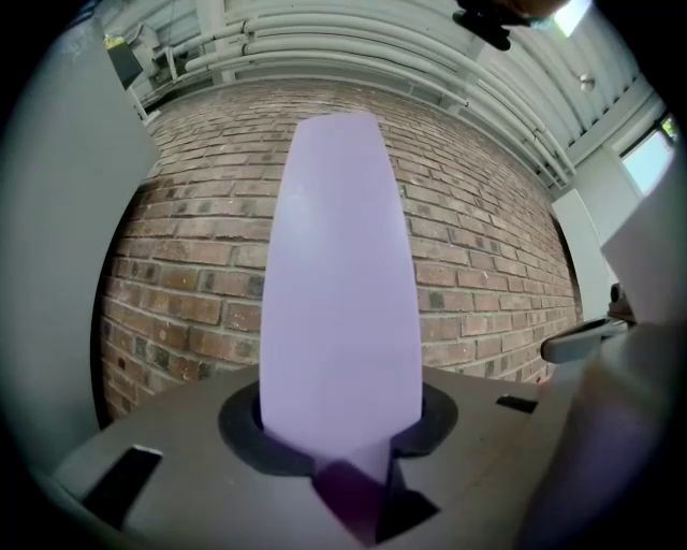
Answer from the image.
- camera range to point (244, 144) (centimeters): 38.1
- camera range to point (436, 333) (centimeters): 30.1
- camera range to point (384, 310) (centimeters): 6.3
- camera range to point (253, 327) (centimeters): 25.8
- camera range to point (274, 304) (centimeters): 6.0
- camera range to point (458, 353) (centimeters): 29.5
